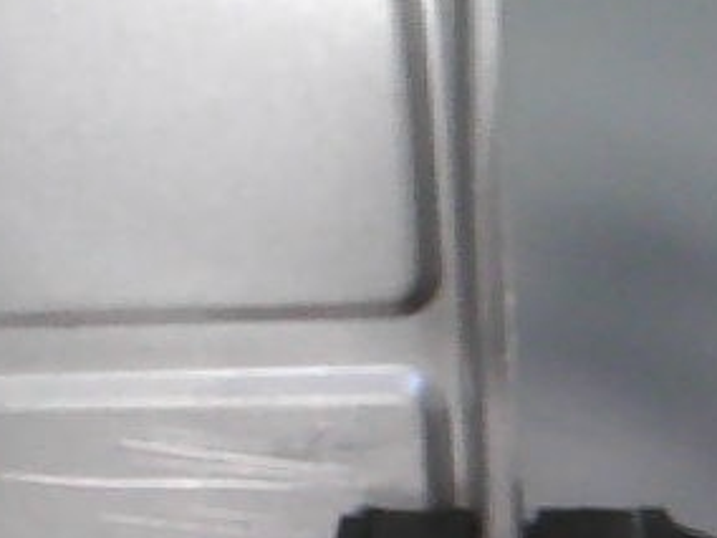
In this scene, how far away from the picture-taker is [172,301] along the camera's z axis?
13.2 cm

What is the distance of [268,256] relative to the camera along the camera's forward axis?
0.420 feet

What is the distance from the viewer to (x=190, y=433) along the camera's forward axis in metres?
0.136

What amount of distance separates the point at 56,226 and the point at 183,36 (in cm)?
2.5

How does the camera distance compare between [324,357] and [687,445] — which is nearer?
[324,357]

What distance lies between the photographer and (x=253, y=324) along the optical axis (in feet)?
0.432

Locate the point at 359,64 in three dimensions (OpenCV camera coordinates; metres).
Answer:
(0.000, -0.019, 0.116)

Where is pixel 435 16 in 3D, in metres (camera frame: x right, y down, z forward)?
(0.007, -0.023, 0.113)

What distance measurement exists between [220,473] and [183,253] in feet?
0.081

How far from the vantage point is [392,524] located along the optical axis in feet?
0.357

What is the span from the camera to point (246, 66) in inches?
4.66

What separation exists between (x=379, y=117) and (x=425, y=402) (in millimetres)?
29

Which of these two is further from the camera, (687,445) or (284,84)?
(687,445)

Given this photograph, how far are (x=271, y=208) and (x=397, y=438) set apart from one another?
2.6 centimetres

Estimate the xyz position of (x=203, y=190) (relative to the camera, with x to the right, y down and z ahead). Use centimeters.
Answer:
(-1.5, -0.8, 12.5)

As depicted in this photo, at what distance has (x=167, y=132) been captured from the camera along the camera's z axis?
122mm

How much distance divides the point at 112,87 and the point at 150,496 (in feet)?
0.148

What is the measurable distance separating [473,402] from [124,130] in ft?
0.140

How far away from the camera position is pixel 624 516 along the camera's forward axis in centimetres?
10.9

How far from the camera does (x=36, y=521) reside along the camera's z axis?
0.142 m
